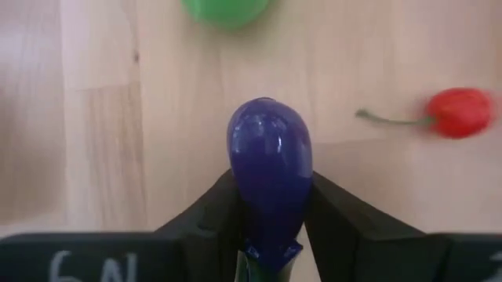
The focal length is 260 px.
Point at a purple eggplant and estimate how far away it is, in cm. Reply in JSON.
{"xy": [270, 169], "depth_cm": 8.2}
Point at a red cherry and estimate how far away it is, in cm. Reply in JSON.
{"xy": [460, 111], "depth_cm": 11.0}
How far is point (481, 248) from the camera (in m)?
0.035
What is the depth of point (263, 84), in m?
0.139
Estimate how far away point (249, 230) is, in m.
0.088
